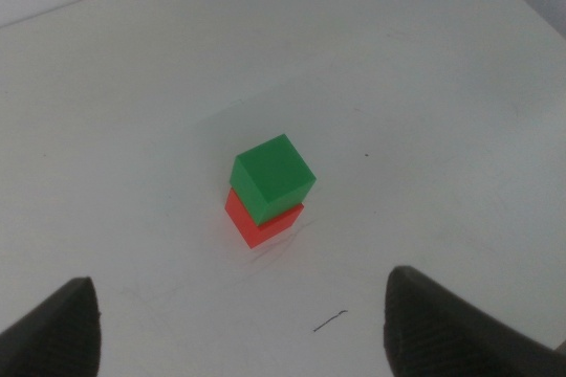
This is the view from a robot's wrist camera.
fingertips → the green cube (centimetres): 26
